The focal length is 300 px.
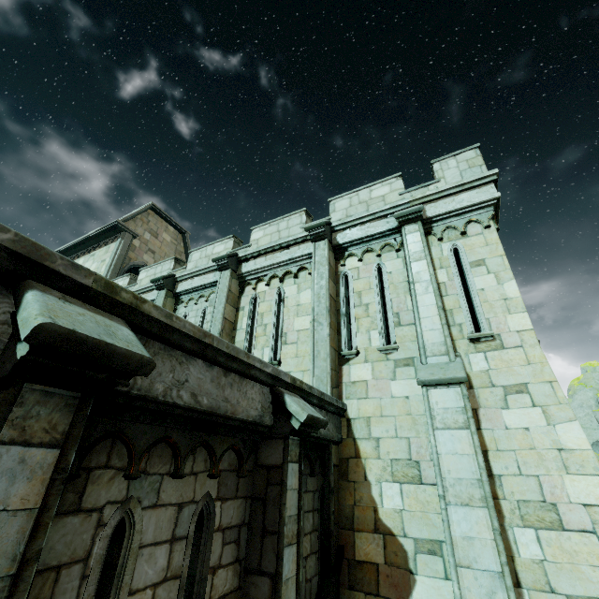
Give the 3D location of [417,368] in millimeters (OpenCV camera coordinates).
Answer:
(2468, 1434, 6242)

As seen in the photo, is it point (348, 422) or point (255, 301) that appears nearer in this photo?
point (348, 422)

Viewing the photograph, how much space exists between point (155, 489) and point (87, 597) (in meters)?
0.78

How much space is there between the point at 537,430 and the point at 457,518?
6.74 ft

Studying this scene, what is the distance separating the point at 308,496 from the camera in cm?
531

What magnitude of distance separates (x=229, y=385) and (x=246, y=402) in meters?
0.41

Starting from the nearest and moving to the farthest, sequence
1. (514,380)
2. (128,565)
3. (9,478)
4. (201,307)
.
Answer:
(9,478) → (128,565) → (514,380) → (201,307)

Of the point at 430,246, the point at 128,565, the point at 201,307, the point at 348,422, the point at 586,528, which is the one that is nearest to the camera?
the point at 128,565

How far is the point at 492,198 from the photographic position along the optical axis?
7340 millimetres

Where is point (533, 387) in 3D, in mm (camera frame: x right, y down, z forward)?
(4282, 1622, 5492)

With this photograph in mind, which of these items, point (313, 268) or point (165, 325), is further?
point (313, 268)

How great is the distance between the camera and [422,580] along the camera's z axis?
4.87 metres

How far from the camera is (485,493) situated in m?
4.68

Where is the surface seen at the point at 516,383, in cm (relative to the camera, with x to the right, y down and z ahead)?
(409, 158, 565)

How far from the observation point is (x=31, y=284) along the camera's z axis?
2004 mm

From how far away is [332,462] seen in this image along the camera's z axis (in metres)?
6.06

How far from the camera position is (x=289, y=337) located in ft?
28.4

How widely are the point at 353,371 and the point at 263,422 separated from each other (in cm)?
362

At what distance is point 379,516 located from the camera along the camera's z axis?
5.57 meters

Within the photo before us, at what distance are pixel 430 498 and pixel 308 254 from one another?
679 cm

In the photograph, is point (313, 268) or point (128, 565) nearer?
point (128, 565)

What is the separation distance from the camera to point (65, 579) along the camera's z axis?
2146 mm

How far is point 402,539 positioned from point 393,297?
4954 millimetres
